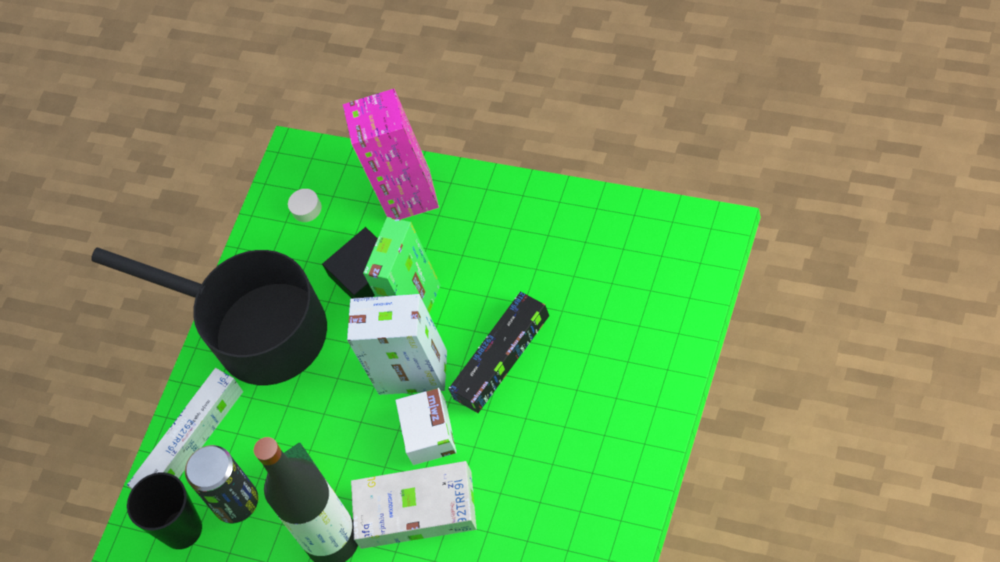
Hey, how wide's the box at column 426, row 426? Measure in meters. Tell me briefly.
0.07 metres wide.
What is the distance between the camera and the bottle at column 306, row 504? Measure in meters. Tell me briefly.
The camera is 2.52 metres from the bottle at column 306, row 504.
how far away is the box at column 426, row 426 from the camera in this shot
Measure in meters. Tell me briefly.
About 2.71 metres from the camera.
